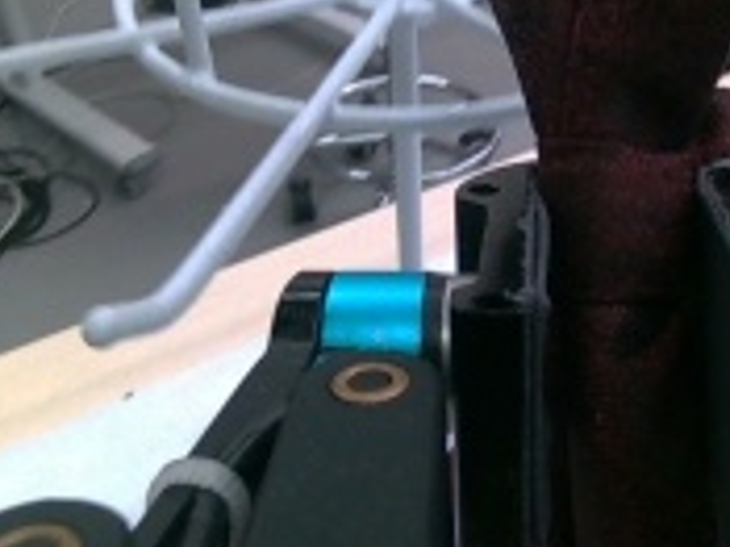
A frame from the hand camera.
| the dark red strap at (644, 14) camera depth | 8.4 cm |
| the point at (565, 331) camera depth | 9.4 cm |
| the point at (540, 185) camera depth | 9.6 cm |
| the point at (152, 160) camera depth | 162.5 cm |
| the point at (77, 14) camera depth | 215.1 cm |
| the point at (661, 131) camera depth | 9.0 cm |
